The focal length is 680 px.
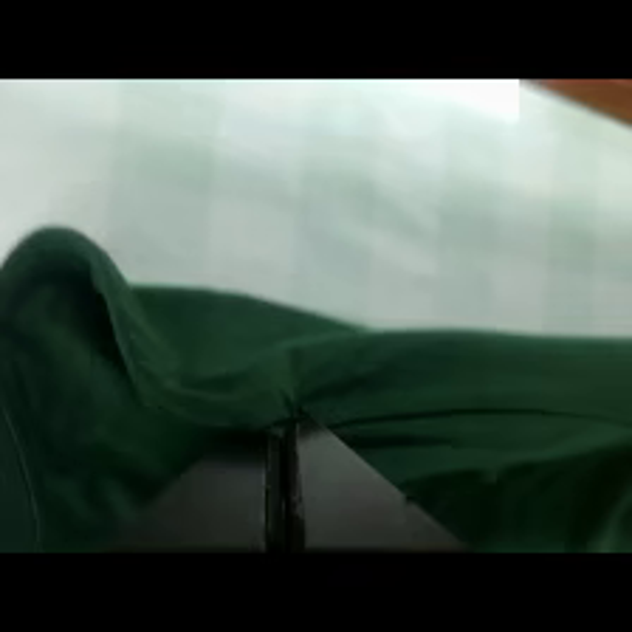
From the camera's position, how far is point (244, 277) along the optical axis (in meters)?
0.258

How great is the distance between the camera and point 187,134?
0.815ft

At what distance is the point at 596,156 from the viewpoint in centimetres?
36.3

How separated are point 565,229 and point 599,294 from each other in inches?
1.66

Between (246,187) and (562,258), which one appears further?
(562,258)

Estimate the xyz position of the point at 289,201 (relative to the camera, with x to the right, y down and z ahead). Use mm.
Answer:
(-2, -50, 269)

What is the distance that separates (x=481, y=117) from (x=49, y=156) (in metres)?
0.201

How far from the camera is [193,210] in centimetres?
24.9

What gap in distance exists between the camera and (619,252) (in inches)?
14.59

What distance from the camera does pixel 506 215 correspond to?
32.9 centimetres

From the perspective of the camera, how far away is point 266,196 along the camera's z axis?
0.866 feet

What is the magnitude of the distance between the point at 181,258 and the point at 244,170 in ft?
0.141

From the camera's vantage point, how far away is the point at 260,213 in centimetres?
26.3

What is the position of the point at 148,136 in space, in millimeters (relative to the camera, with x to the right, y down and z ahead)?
(-52, -68, 241)

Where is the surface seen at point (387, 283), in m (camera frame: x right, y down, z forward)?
(0.040, -0.019, 0.292)

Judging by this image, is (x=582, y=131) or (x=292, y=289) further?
(x=582, y=131)

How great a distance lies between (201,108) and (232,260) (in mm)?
57

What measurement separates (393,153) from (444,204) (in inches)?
1.37

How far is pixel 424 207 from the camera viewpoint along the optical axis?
30.3cm

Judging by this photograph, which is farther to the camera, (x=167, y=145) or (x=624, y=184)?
(x=624, y=184)

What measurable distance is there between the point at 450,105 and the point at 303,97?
79 millimetres
